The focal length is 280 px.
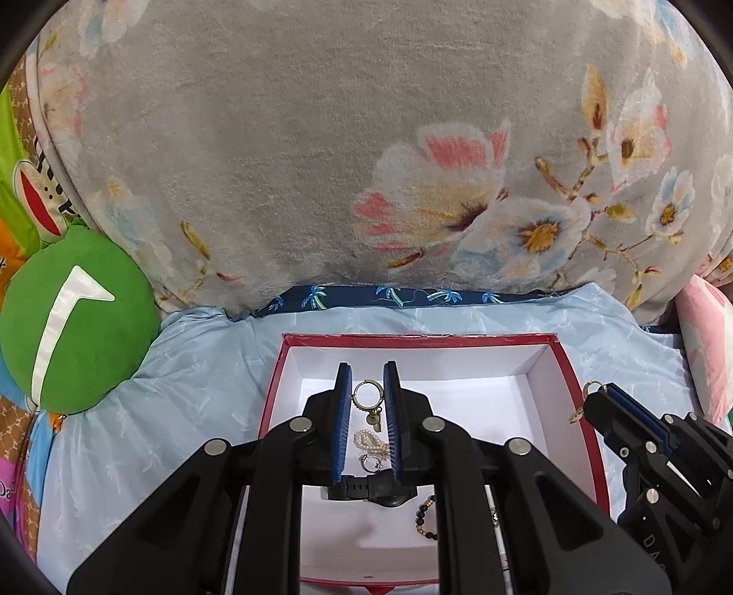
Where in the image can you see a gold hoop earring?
(367, 395)

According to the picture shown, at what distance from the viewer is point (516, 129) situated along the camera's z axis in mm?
225

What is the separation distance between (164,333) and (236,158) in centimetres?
34.6

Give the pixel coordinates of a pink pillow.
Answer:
(706, 330)

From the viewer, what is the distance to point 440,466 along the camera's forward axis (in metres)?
0.064

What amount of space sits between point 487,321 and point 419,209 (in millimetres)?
188

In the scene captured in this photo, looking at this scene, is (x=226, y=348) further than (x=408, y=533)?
Yes

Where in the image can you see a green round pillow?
(73,316)

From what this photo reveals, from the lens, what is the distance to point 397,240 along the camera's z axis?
0.354 m

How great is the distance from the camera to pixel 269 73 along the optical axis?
0.599 feet

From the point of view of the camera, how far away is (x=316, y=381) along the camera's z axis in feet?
1.156

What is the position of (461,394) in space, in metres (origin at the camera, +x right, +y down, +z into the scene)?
(0.123, 0.126, 0.335)

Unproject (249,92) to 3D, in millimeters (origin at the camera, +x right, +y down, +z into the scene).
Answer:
(-109, -191, 196)

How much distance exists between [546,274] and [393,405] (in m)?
0.448

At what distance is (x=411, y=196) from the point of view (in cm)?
29.9

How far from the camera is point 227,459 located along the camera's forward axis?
6.4cm

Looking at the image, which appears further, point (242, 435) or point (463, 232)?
point (463, 232)

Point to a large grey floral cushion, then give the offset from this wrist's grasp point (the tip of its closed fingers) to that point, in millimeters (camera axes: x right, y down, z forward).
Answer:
[367,151], offset (1, -179, 124)

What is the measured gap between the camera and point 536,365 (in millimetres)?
325

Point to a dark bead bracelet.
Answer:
[422, 515]

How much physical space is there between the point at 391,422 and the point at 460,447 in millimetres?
25

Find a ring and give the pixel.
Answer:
[370,463]
